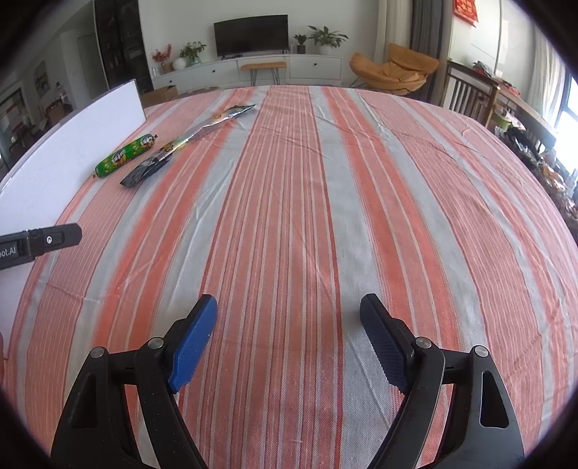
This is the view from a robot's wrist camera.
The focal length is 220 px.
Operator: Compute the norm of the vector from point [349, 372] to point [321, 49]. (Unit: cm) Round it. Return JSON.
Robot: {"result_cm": 282}
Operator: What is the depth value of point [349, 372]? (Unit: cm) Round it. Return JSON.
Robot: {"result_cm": 9}
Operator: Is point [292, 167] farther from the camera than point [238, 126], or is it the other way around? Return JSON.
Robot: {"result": "point [238, 126]"}
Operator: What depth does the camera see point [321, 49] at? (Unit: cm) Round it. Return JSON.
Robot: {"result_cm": 181}
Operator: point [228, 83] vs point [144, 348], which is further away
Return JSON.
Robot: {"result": "point [228, 83]"}
